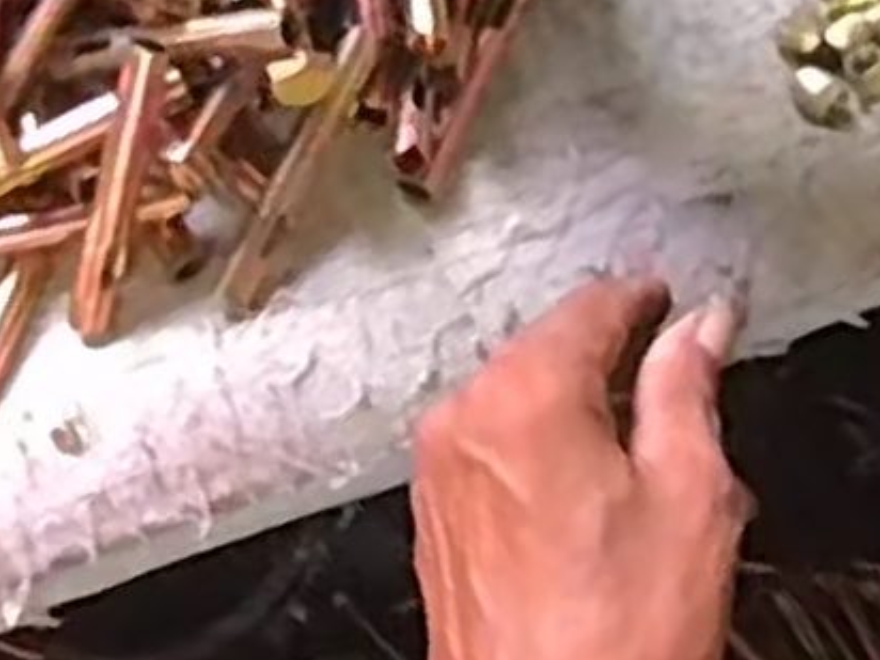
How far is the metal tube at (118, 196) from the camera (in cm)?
40.5
